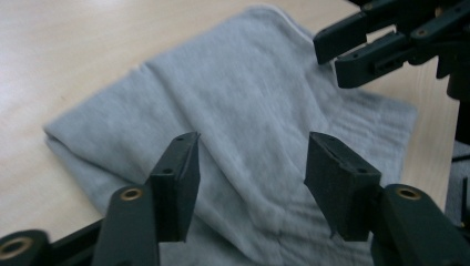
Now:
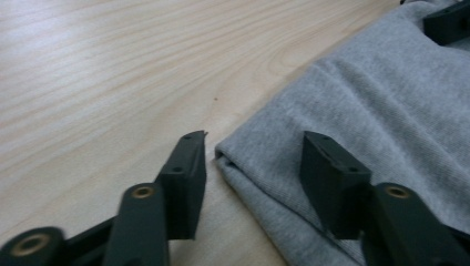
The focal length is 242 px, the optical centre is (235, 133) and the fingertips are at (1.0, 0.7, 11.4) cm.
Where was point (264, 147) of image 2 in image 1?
[89, 129]
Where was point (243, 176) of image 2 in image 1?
[65, 149]
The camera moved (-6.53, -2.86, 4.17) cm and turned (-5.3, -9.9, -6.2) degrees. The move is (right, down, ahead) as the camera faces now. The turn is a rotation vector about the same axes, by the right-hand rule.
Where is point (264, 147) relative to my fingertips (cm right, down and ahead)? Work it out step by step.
In image 1: (89, 129)
Lens distortion: small
With the camera's turn undone = (89, 129) rotated by (5.3, 9.9, 6.2) degrees = (142, 95)
Shift in x = 142 - 264 = -122 px
Pixels from centre = 142 - 235 = -93 px
Depth = (focal length * move right - pixels from centre * move ahead) / shift = (242 * (-6.53) - (-93) * 4.17) / (-122) = (-1580.26 - (-387.81)) / (-122) = -1192.45 / (-122) = 9.8 cm
Right of the camera = (x - centre x) * depth / focal length = (264 - 235) * 9.8 / 242 = 1.2 cm
Down from the camera = (y - centre y) * depth / focal length = (147 - 133) * 9.8 / 242 = 0.6 cm
Offset = (right, down, depth) - fingertips = (1.2, 0.6, 9.8) - (1.0, 0.7, 11.4) = (0.2, -0.1, -1.6) cm
Between the fingers? yes
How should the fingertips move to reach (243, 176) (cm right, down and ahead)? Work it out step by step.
In image 1: (65, 149)
Lens distortion: small
With the camera's turn undone = (65, 149) rotated by (5.3, 9.9, 6.2) degrees = (121, 112)
Shift in x = 121 - 243 = -122 px
Pixels from centre = 121 - 235 = -114 px
Depth = (focal length * move right - pixels from centre * move ahead) / shift = (242 * (-6.53) - (-114) * 4.17) / (-122) = (-1580.26 - (-475.38)) / (-122) = -1104.88 / (-122) = 9.1 cm
Right of the camera = (x - centre x) * depth / focal length = (243 - 235) * 9.1 / 242 = 0.3 cm
Down from the camera = (y - centre y) * depth / focal length = (176 - 133) * 9.1 / 242 = 1.6 cm
Offset = (right, down, depth) - fingertips = (0.3, 1.6, 9.1) - (1.0, 0.7, 11.4) = (-0.7, 0.9, -2.3) cm
Between the fingers? yes
